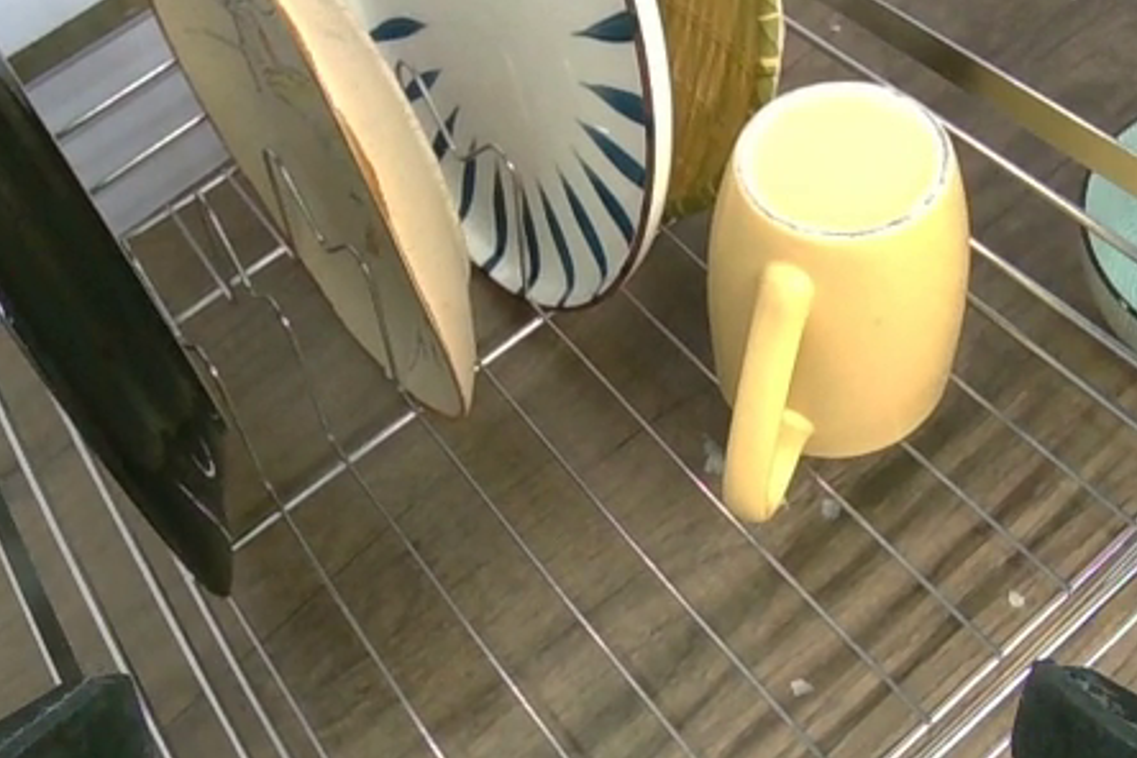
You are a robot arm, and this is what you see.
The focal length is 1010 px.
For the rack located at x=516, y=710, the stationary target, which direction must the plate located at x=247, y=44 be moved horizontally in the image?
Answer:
right
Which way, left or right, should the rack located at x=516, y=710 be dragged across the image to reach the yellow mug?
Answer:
right
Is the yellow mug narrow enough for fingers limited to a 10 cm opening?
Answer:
yes
